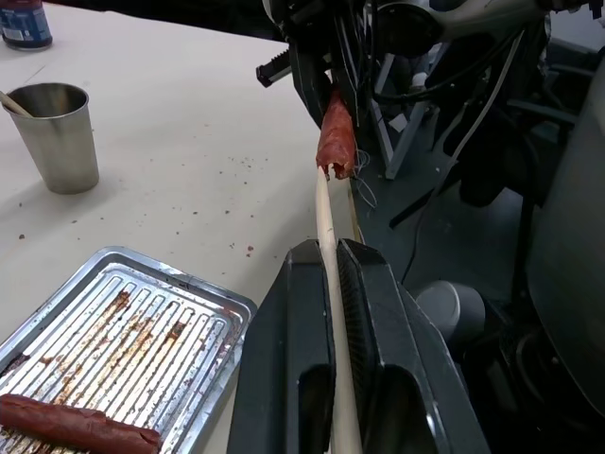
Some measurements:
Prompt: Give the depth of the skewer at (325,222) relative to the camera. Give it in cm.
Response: 11.3 cm

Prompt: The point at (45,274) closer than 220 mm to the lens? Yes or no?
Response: no

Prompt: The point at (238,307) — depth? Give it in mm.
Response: 287 mm

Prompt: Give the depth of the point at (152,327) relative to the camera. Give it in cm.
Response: 26.3 cm

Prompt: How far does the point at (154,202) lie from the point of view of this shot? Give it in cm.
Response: 36.2 cm

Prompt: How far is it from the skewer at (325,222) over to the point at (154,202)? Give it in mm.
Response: 293 mm

